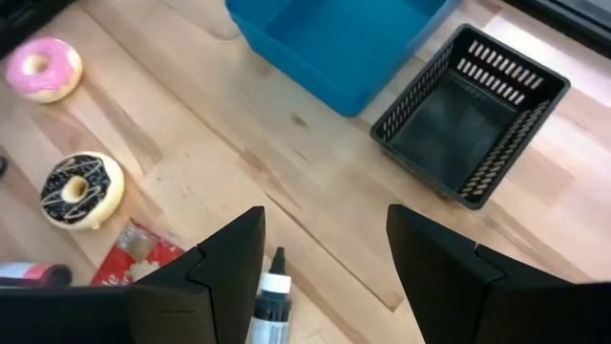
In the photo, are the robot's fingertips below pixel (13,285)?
no
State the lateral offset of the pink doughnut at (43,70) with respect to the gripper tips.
32.9 centimetres to the left
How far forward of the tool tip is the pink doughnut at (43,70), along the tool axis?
29.5 centimetres
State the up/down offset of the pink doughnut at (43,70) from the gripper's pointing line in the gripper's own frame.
3.7 centimetres up
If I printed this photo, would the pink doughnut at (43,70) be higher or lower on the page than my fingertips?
higher
